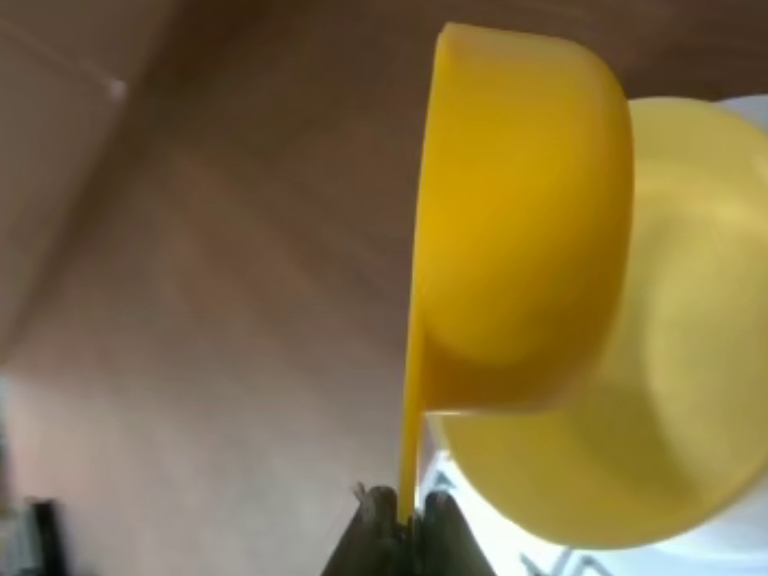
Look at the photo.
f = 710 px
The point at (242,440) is 0.000 m above the work surface.
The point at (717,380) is 0.043 m above the work surface.
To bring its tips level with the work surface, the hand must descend 0.167 m.
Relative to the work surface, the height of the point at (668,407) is 0.043 m.
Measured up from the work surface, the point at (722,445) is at 0.045 m.
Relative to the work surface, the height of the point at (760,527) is 0.038 m.
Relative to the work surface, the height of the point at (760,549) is 0.036 m.
